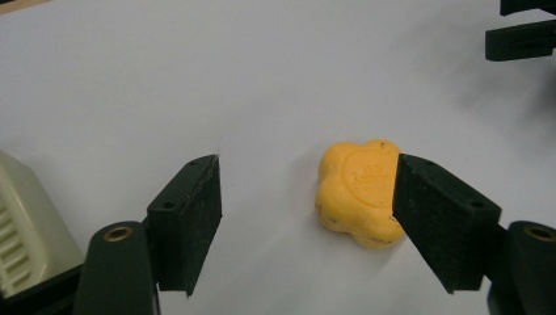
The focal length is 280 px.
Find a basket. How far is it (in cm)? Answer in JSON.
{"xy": [26, 222], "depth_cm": 13.7}
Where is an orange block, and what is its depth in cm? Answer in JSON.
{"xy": [358, 193], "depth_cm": 15.0}
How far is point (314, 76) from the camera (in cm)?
25.4
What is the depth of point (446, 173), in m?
0.08
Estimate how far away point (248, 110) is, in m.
0.23
